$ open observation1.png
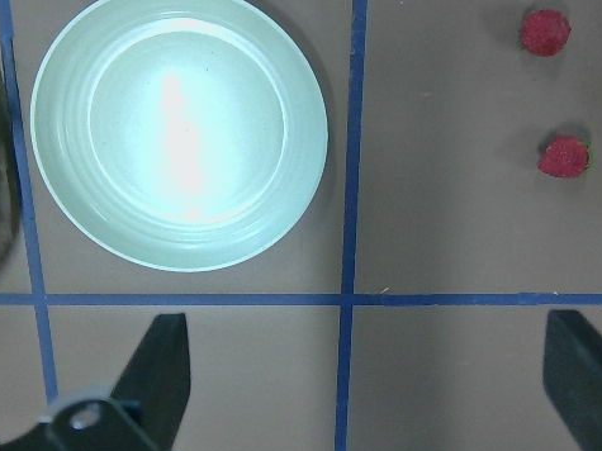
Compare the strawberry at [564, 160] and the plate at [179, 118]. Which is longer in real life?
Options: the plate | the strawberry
the plate
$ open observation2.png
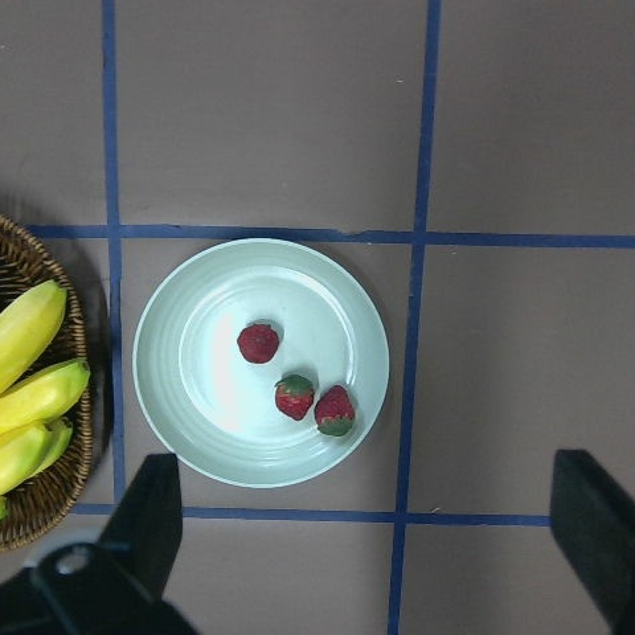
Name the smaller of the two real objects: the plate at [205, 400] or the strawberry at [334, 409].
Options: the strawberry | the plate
the strawberry
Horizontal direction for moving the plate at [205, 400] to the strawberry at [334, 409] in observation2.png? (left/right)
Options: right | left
right
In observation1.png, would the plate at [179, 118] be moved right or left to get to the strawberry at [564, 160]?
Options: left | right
right
